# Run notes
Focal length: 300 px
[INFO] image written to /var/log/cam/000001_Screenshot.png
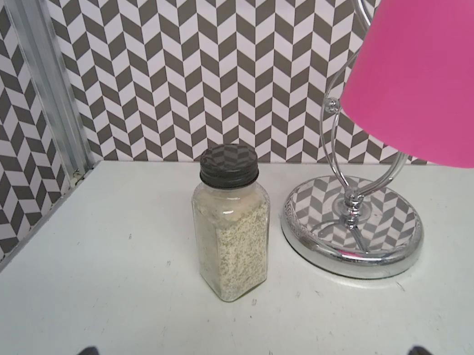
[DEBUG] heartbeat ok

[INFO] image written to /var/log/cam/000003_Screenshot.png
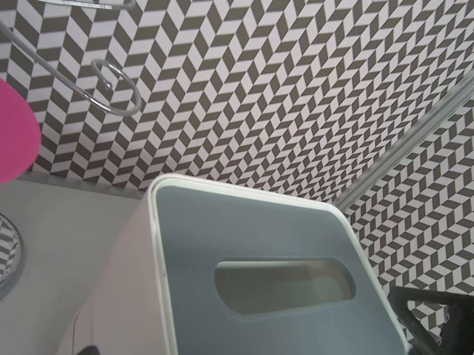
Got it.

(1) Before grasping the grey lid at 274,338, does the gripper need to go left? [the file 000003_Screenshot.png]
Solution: No
